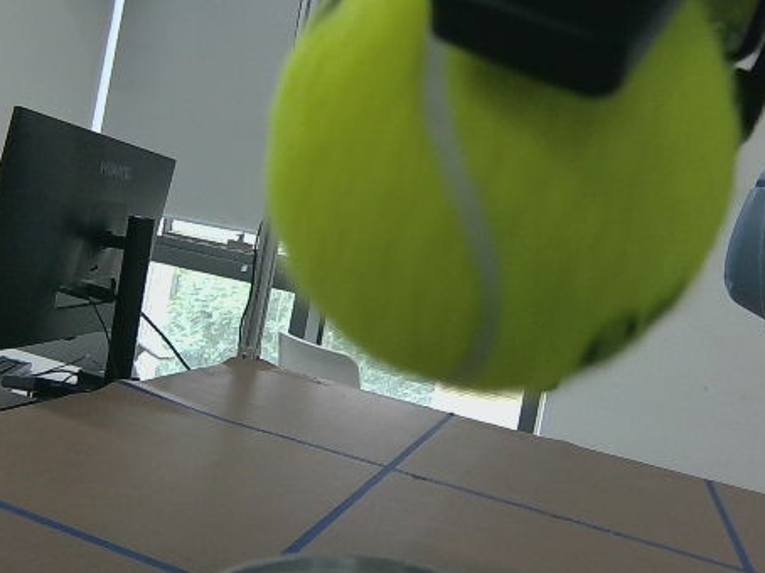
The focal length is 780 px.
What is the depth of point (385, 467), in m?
0.934
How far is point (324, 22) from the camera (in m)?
0.103
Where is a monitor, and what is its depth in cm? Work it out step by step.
Position in the image: (76, 208)
Endpoints: (46, 340), (100, 133)
Span in pixels = √((100 − 46)² + (340 − 133)²) = 214 px
Real span ≈ 31.3 cm
Depth = focal length × real span / span in pixels = 780 × 31.3 / 214 = 114.1 cm
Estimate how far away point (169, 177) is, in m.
1.439
